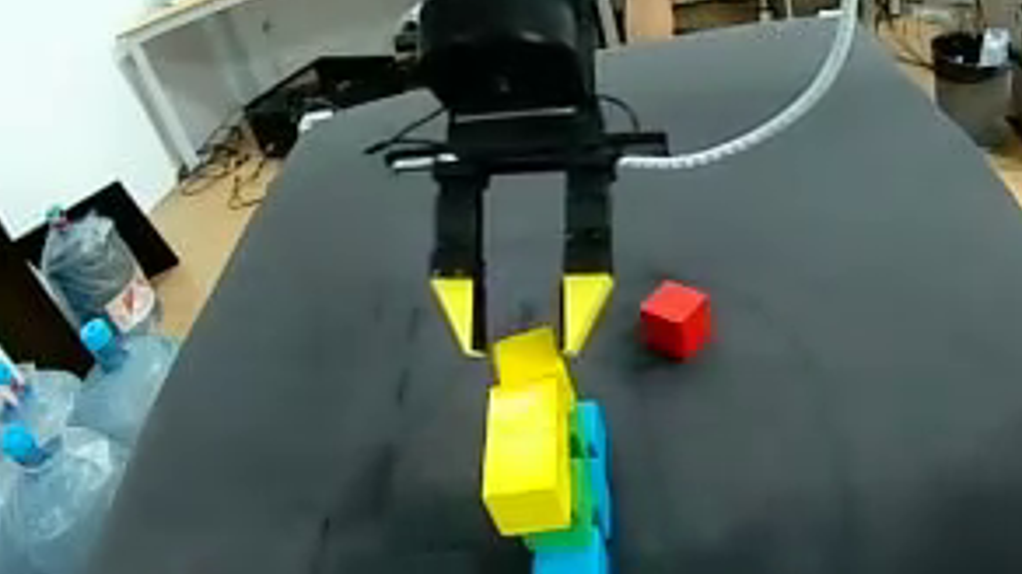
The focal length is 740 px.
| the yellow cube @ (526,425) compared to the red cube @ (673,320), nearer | the yellow cube |
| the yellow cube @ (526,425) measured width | 3.4 centimeters |
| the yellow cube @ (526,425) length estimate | 6.6 centimeters |
